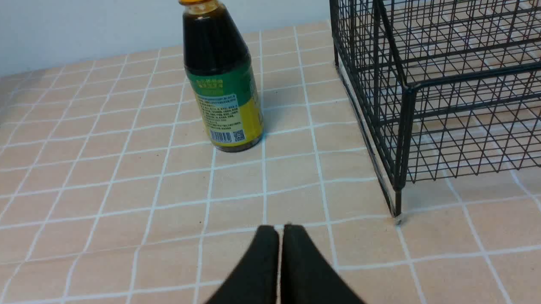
Operator: For the point at (324, 96) and the point at (21, 263), which is farther from the camera?
Robot: Between the point at (324, 96) and the point at (21, 263), the more distant from the lens is the point at (324, 96).
Operator: Of the two, the squat bottle near (222, 80) and the point at (361, 120), which one is farther back?
Robot: Between the squat bottle near (222, 80) and the point at (361, 120), the greater distance from the camera belongs to the point at (361, 120).
Operator: Under 840 millimetres from the camera, the point at (257, 169)?
Robot: yes
